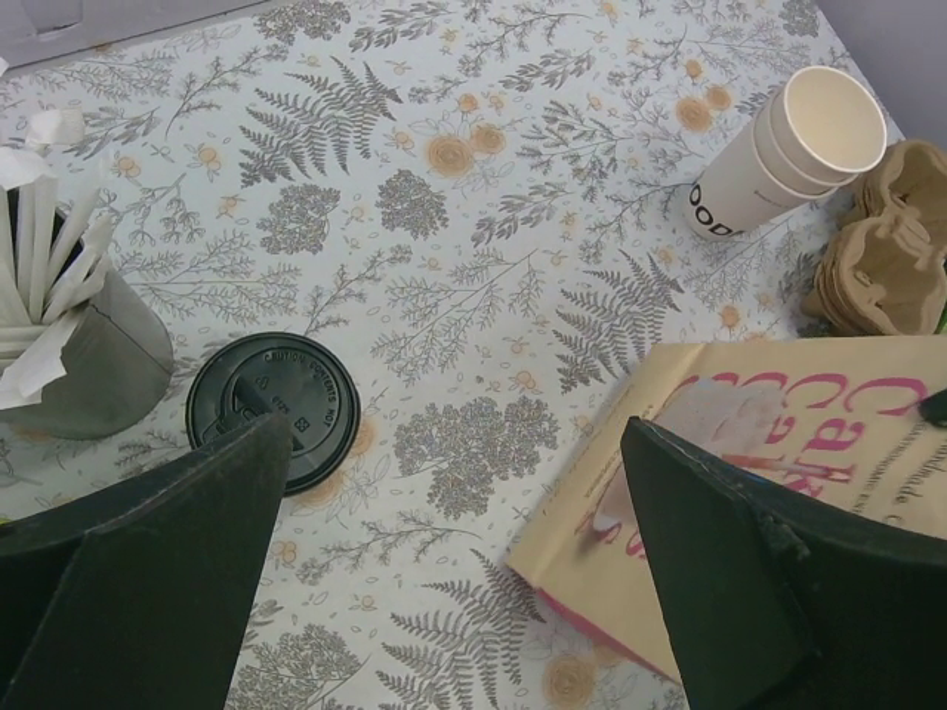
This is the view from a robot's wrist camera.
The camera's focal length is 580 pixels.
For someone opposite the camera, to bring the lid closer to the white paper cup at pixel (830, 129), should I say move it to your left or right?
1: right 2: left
2
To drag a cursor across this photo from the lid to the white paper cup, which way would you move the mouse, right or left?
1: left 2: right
2
